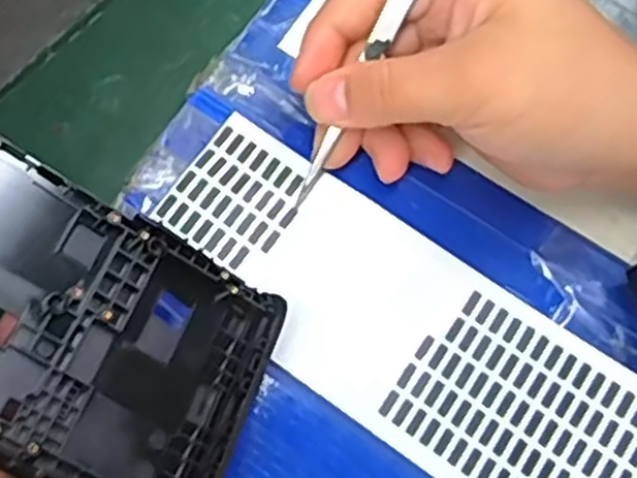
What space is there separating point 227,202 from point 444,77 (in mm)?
89

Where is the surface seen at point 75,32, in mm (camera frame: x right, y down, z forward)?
(-95, -81, 301)

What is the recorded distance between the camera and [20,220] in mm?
210

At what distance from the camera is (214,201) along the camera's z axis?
275 mm

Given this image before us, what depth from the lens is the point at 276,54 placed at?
29.7 centimetres

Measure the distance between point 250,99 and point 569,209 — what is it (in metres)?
0.12

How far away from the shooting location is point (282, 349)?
0.872 ft

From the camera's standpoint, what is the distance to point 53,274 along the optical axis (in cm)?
21.1

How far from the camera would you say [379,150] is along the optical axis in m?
0.27

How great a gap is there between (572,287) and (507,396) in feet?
0.15

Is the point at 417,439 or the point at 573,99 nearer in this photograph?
the point at 573,99

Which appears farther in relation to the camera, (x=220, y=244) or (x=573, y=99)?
(x=220, y=244)

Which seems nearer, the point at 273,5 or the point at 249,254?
the point at 249,254

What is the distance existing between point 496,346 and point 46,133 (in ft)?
0.58

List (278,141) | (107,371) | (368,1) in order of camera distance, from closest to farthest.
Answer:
1. (107,371)
2. (368,1)
3. (278,141)

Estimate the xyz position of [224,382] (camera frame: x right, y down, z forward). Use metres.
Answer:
(-0.027, 0.041, 0.230)

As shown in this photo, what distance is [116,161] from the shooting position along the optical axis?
28.6cm

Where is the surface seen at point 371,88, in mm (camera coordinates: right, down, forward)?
(16, -47, 245)

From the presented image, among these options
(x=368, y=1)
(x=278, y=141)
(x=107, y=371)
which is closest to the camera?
(x=107, y=371)

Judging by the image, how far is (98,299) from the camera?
21.4 centimetres

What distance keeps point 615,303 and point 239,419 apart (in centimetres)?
14.2

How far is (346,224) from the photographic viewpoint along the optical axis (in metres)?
0.28

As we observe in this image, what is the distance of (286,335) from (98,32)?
0.458 ft
